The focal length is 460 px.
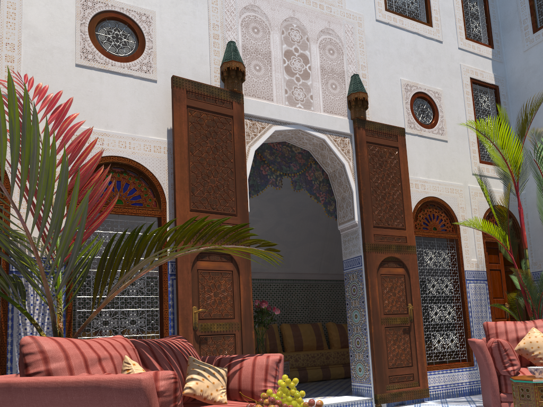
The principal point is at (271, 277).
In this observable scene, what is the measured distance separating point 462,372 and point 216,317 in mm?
2512

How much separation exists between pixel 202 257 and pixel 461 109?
3394mm

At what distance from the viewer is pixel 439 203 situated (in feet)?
15.0

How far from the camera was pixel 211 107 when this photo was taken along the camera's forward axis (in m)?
3.45

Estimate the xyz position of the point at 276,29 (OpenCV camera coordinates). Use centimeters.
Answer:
(4, -209, 393)

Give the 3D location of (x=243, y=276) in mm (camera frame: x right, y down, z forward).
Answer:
(-204, -3, 3398)

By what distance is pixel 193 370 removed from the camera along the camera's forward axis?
2.23 meters

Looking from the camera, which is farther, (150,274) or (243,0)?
(150,274)

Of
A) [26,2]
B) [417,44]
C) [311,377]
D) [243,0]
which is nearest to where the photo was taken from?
[26,2]

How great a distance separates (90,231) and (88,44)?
5.89 feet

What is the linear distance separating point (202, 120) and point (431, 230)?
2.40 meters

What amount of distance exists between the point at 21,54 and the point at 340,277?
4.77 meters

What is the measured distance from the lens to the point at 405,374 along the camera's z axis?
399 cm

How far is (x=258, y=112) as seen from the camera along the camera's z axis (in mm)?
3720

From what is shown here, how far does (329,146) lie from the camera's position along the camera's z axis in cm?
403

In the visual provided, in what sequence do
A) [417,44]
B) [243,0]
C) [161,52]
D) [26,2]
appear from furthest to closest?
[417,44] > [243,0] > [161,52] > [26,2]

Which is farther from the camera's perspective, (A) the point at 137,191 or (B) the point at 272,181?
(B) the point at 272,181

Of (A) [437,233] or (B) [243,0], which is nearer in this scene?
(B) [243,0]

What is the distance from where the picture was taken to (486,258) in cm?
475

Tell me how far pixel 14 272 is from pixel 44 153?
1301mm

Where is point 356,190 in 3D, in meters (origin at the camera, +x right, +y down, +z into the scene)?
(0.74, -0.76, 4.08)

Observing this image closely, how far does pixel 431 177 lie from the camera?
4549 millimetres

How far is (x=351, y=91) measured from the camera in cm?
414
